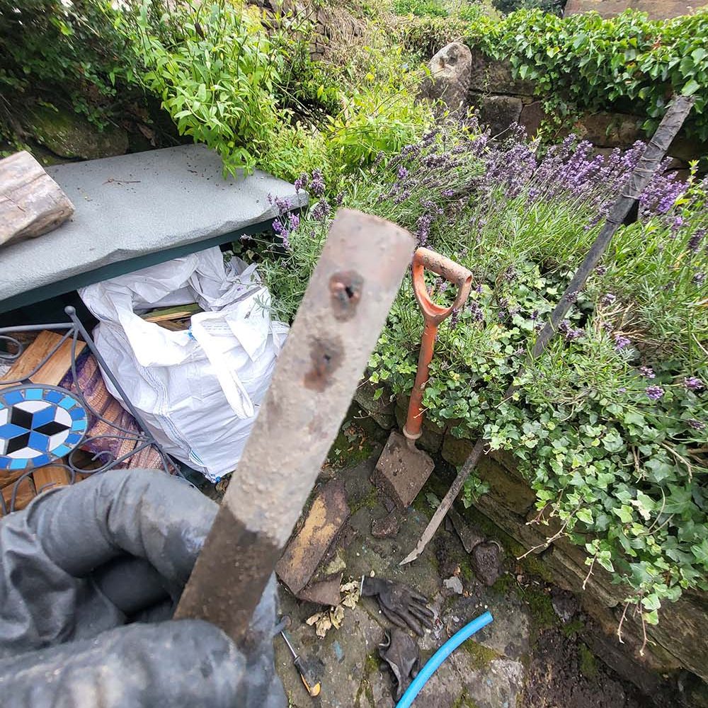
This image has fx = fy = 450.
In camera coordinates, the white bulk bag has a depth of 1.20 m.
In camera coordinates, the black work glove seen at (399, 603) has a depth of 1.26 m.
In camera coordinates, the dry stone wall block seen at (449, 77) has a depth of 2.25 m.
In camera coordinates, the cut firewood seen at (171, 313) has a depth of 1.30 m.
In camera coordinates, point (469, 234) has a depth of 1.34 m.
